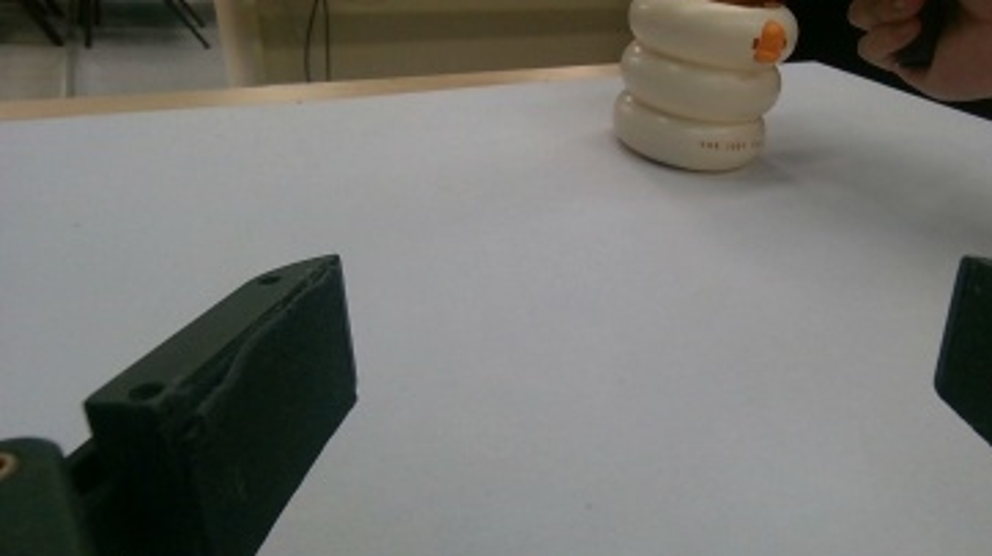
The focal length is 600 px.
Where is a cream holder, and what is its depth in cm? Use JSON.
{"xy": [700, 72], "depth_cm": 34.3}
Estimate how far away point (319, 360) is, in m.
0.08
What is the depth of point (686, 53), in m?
0.34
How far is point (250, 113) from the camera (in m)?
0.37
